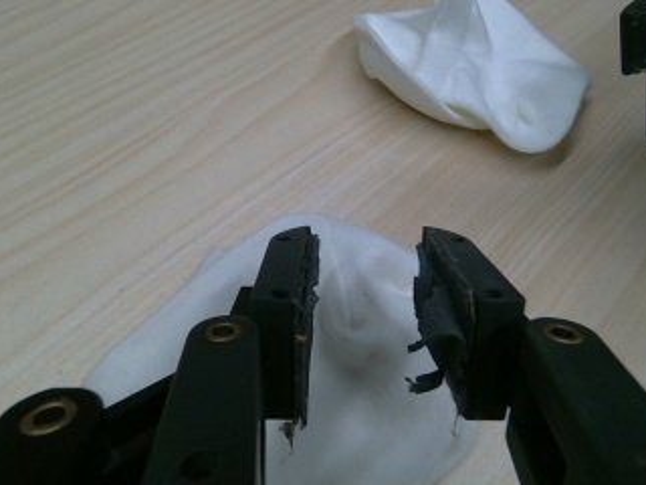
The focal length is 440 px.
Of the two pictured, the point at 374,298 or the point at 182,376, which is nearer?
the point at 182,376

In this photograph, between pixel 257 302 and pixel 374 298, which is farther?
pixel 374 298

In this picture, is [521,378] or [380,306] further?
[380,306]

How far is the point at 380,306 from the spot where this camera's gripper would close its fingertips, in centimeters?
2.5

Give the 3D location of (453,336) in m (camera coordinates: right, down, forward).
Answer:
(0.024, 0.017, 0.079)

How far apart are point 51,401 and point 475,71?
18.8 cm

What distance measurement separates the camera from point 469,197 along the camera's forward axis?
17.1 cm

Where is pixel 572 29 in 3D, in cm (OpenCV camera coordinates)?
(13.6, -11.6, 23.4)

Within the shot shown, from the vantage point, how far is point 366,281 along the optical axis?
0.13 meters

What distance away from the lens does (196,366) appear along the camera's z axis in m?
0.06

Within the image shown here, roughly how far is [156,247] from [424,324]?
99 millimetres

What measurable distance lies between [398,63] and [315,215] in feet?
0.25

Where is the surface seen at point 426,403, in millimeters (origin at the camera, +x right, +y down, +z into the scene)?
(30, 46, 125)

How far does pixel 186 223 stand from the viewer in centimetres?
15.5

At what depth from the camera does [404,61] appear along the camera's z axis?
181mm

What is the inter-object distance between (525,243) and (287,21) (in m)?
0.15

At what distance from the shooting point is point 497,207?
170 mm

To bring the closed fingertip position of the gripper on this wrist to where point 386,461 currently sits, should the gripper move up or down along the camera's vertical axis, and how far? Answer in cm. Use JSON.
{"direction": "down", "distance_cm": 5.2}

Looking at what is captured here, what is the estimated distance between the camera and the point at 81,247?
0.15m

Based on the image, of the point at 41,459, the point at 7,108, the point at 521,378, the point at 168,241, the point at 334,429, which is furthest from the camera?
the point at 7,108

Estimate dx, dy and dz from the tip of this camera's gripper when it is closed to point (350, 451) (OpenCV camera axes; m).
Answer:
(-0.004, 0.050, 0.007)

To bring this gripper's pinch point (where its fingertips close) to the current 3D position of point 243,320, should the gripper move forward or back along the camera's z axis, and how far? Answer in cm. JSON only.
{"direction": "back", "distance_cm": 3.9}

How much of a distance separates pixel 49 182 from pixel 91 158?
0.02 meters

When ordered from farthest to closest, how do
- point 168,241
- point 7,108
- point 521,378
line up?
1. point 7,108
2. point 168,241
3. point 521,378

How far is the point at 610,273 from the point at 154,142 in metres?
0.18

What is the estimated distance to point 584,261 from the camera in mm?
161

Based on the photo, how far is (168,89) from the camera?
18.7cm
